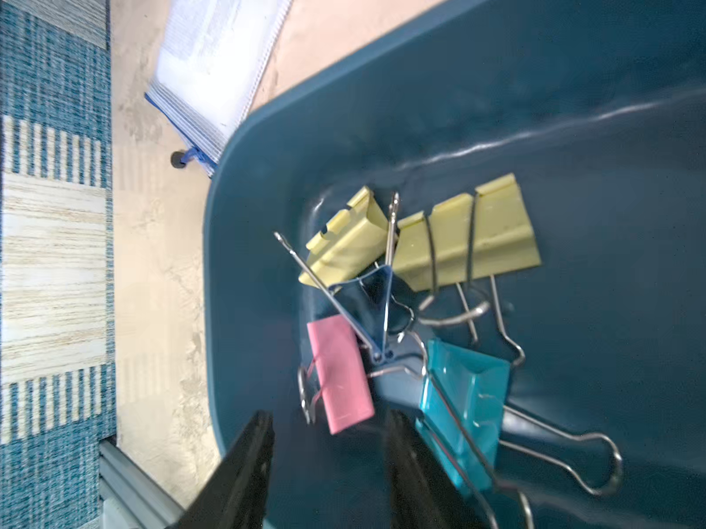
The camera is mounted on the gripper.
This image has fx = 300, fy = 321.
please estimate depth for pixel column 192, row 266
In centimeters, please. 27.0 centimetres.
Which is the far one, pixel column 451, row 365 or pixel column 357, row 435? Pixel column 357, row 435.
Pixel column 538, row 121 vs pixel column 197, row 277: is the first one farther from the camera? Nope.
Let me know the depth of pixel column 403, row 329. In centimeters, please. 15.3 centimetres.
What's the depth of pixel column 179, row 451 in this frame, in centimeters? 28.9 centimetres.
